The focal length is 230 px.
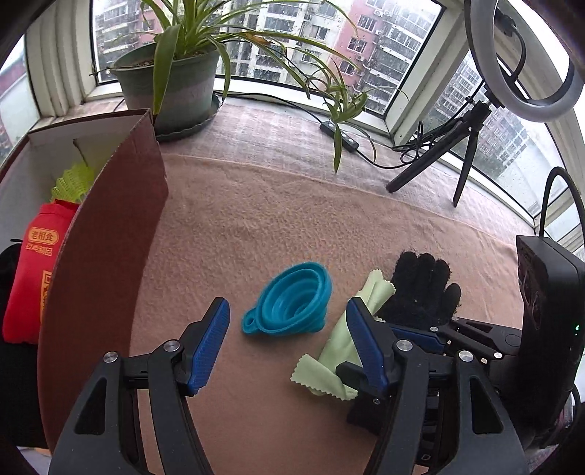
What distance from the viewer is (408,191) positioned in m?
0.315

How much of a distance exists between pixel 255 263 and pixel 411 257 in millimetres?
163

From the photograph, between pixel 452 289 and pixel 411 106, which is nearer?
pixel 452 289

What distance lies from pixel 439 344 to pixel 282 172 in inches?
9.44

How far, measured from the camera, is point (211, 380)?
144 millimetres

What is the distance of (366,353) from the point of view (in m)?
0.082

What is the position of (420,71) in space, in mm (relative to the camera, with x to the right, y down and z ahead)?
(227, -296, 252)

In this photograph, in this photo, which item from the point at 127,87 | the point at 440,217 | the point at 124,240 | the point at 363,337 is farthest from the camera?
the point at 440,217

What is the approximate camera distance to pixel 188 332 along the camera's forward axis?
8.5 centimetres

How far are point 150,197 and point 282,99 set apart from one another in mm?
292

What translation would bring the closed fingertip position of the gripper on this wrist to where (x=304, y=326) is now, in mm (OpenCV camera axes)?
(11, 21, 12)

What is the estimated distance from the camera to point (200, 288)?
17.7 centimetres

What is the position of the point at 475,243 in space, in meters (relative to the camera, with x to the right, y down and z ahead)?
(0.340, 0.002, 0.306)

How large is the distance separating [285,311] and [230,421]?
0.104 m

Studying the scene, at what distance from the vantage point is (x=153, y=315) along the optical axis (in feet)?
0.509

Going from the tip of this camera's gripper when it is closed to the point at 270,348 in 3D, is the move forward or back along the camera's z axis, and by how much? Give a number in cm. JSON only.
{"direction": "forward", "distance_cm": 3.7}

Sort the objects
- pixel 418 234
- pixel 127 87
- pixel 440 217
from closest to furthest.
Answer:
pixel 127 87 → pixel 418 234 → pixel 440 217

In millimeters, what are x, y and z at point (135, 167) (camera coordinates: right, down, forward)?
(-110, -54, 127)

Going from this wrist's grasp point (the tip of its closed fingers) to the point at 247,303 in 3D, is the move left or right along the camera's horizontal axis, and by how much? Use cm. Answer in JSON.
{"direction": "left", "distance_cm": 3.4}

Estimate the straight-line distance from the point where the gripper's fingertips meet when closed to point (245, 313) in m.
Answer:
0.061

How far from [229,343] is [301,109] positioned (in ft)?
1.228

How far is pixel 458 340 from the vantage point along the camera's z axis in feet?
0.394

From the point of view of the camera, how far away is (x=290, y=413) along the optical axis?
0.472 ft

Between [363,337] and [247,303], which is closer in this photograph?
[363,337]

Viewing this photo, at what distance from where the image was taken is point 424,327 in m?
0.185

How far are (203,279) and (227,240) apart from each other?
0.141 feet
